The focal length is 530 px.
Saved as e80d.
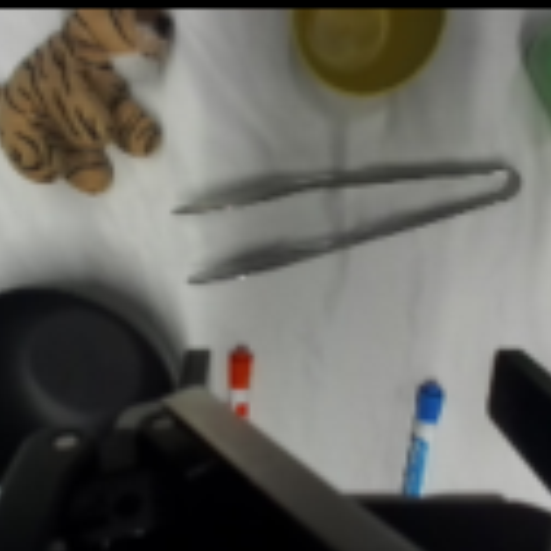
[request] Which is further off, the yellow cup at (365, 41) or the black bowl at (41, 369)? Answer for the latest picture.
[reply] black bowl
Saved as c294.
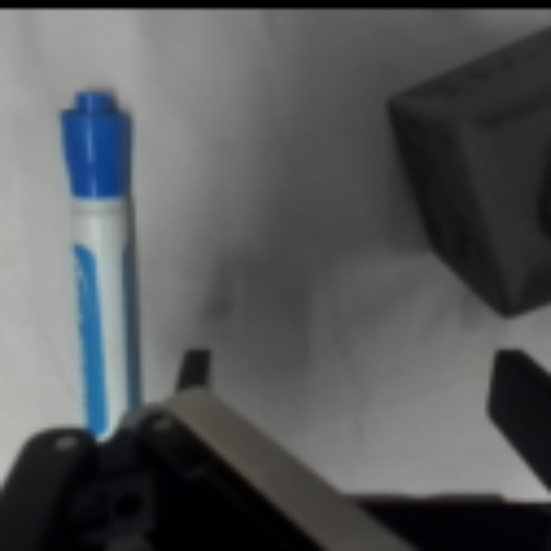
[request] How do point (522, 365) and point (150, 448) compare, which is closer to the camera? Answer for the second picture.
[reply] point (150, 448)
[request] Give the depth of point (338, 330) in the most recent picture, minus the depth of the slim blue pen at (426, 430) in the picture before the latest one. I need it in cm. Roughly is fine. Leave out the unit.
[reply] -23
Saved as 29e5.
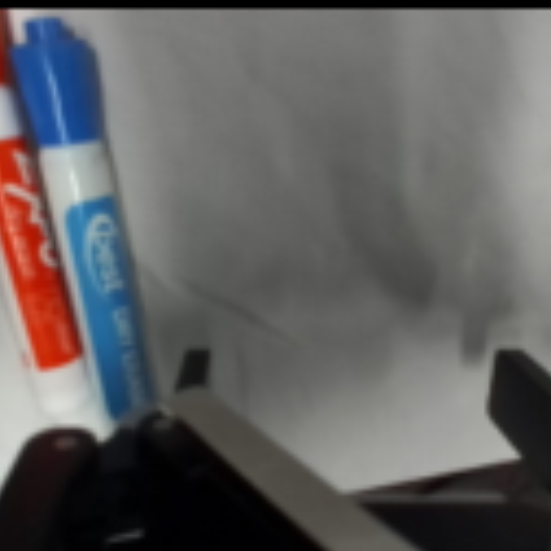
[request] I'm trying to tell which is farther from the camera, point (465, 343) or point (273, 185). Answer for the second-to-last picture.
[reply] point (465, 343)
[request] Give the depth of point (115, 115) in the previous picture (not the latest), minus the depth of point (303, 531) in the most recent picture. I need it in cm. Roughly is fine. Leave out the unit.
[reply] 8
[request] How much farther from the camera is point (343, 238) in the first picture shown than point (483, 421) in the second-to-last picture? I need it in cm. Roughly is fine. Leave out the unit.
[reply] 18
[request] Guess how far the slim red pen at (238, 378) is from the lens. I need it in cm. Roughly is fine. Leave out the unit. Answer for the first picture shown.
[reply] 41
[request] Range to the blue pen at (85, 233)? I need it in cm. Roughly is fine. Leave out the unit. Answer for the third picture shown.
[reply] 14
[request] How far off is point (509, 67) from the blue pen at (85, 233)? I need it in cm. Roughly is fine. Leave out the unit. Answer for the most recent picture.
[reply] 12
